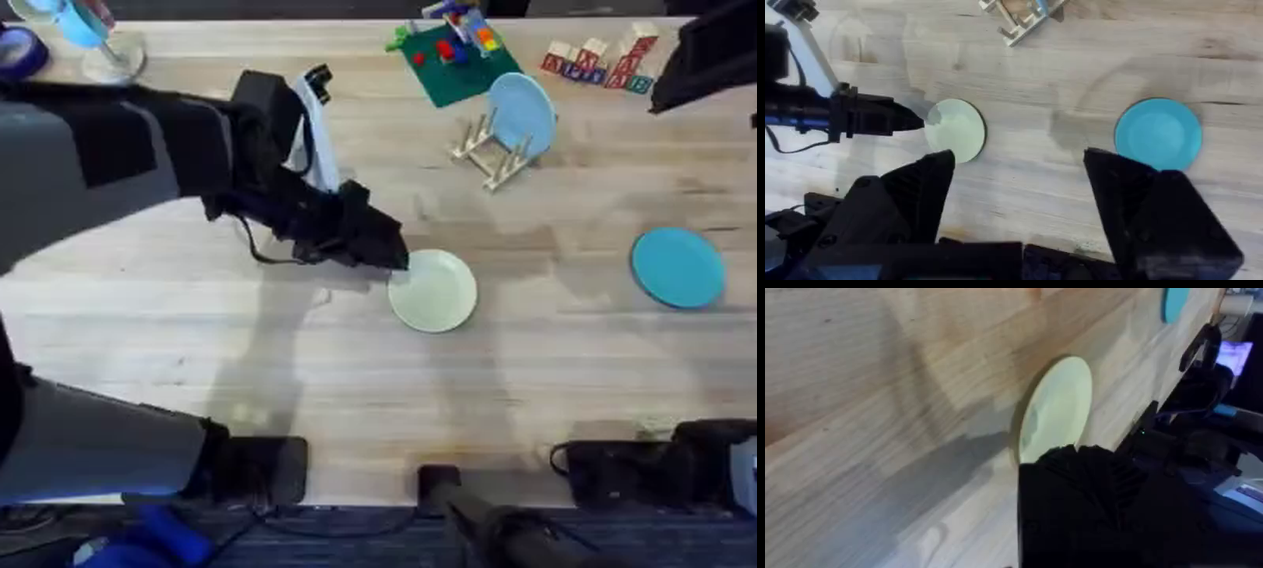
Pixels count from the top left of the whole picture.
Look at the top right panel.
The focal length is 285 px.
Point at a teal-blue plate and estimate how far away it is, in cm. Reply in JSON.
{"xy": [1158, 134], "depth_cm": 41.5}
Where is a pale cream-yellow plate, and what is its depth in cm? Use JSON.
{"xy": [956, 129], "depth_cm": 50.6}
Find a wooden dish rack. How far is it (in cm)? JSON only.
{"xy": [1015, 18], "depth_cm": 43.9}
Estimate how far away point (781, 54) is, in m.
0.357
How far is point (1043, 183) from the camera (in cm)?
47.9
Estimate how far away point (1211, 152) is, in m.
0.405
